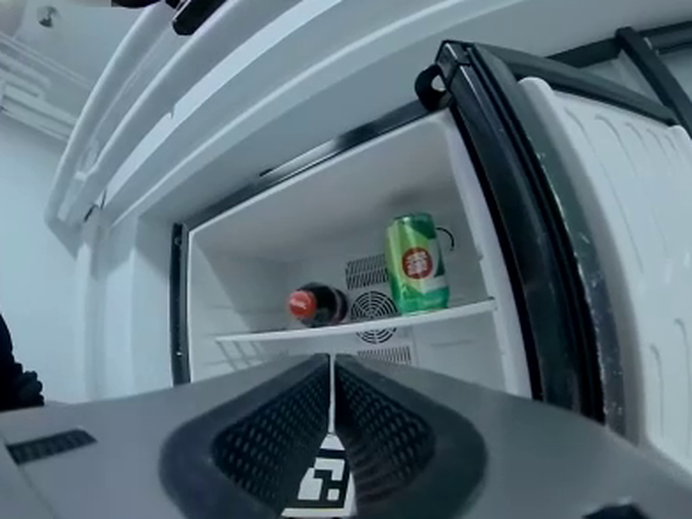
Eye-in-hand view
Operator: Length of the can at x=419, y=285? Roughly is fine.
Robot: approximately 0.10 meters
Operator: Can you tell how far the can at x=419, y=285 is from the camera? Roughly is fine.
Robot: approximately 0.27 meters
Operator: closest to cam between the fridge at x=579, y=184 and the bottle at x=318, y=306?
Robot: the fridge
Operator: how wide would u say the can at x=419, y=285 is
Roughly is fine.
Robot: approximately 0.06 meters
